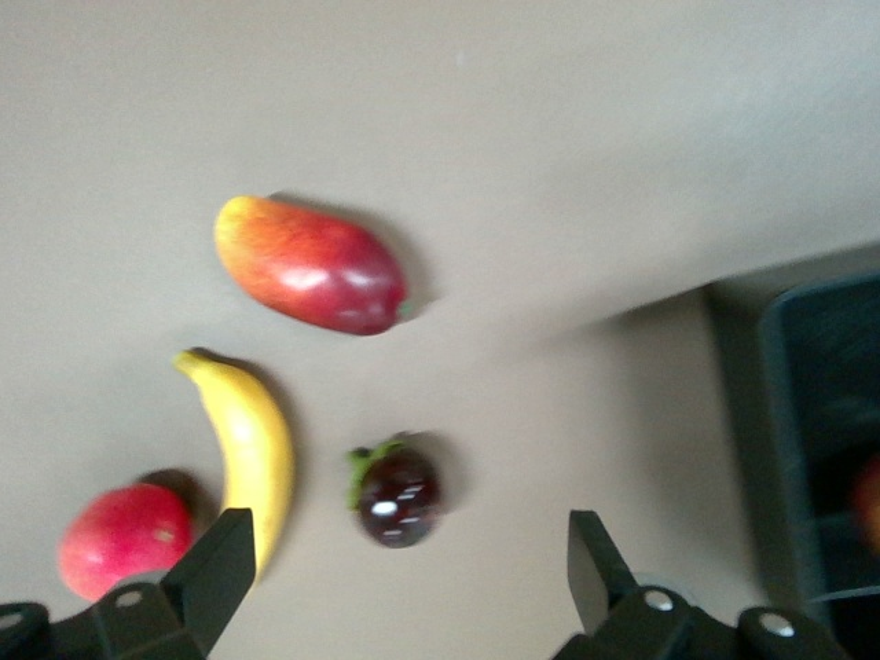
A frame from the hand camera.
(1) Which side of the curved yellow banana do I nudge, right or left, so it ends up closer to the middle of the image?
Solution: left
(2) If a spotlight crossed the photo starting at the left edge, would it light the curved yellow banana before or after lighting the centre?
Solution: before
